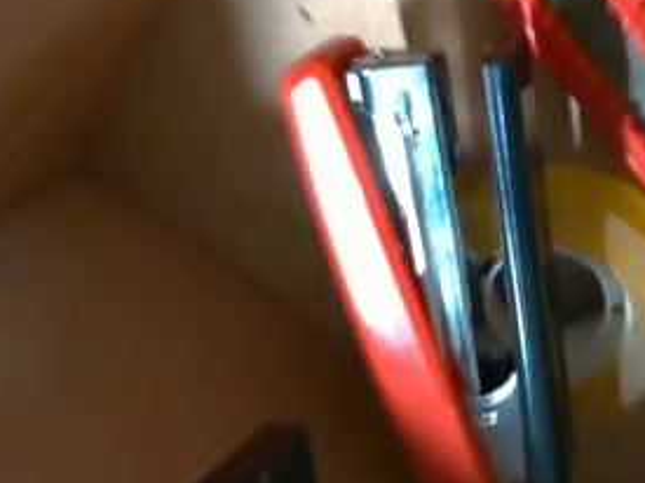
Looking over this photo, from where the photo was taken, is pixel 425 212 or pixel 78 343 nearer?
pixel 425 212

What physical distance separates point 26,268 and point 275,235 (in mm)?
53

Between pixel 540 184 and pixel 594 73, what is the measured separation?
2.5 centimetres

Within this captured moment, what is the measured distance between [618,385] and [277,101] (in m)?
0.097

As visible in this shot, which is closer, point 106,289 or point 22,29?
point 22,29

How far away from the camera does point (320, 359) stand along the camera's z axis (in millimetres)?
192

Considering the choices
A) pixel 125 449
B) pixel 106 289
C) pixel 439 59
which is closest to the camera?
pixel 439 59

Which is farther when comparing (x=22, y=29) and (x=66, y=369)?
(x=66, y=369)

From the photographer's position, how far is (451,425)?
0.148m

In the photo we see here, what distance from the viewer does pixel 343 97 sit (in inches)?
5.10

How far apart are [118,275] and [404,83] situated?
0.088 meters

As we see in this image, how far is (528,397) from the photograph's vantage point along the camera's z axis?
141 mm

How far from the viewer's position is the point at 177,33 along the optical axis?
0.569ft

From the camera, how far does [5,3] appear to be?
0.124m

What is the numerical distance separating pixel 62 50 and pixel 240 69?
0.124 ft

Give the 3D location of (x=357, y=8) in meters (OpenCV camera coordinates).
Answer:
(0.007, -0.048, 0.155)

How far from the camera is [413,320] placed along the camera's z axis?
0.140 meters

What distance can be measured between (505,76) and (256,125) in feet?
0.236

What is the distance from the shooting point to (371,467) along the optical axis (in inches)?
6.97

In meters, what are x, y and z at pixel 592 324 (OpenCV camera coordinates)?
(0.055, 0.017, 0.151)

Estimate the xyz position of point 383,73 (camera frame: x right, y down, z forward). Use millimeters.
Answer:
(10, -28, 126)

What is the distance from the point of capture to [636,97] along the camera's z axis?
0.135 m

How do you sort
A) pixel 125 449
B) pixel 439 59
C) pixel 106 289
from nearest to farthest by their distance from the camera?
pixel 439 59, pixel 125 449, pixel 106 289
